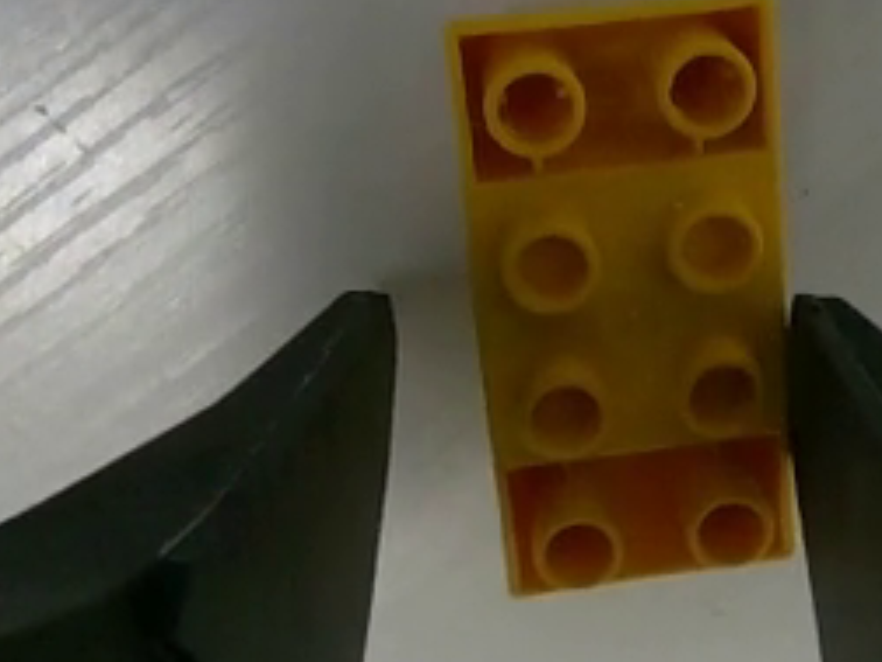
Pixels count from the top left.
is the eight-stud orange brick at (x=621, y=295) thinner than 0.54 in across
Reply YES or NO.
NO
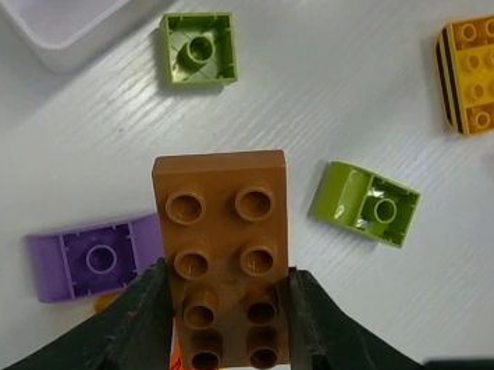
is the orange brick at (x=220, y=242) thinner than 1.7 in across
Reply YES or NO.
YES
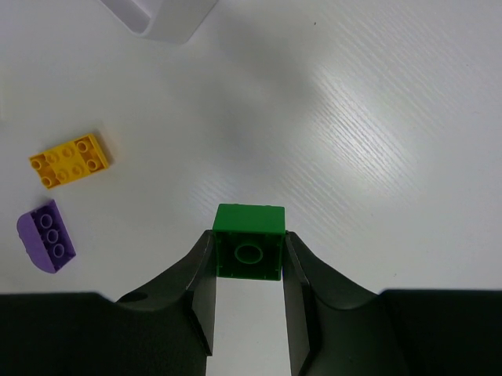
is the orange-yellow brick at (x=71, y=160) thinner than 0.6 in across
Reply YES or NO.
NO
